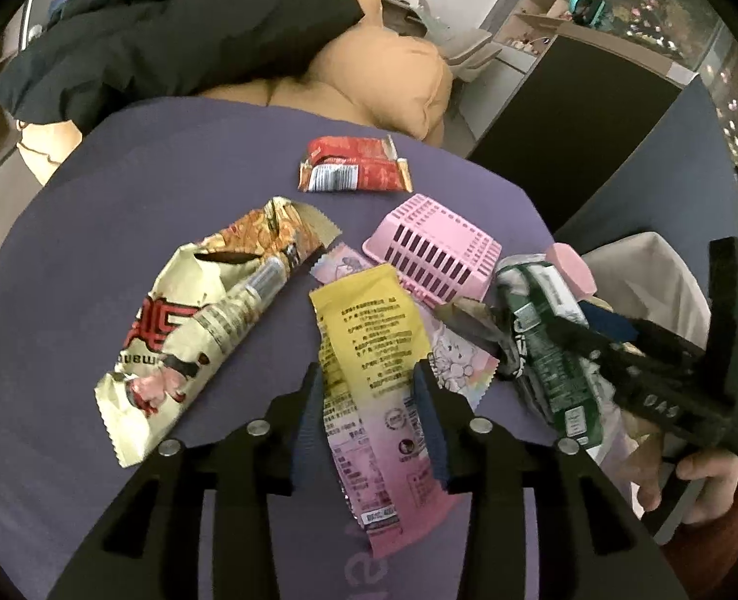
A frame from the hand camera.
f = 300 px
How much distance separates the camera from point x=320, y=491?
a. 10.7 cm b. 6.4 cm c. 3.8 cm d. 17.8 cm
a
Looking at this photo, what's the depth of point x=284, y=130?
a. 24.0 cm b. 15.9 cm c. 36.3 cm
a
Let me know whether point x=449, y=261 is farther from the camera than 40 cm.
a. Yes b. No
b
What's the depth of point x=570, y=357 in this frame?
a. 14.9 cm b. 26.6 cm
a
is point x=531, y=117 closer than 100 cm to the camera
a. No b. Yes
b
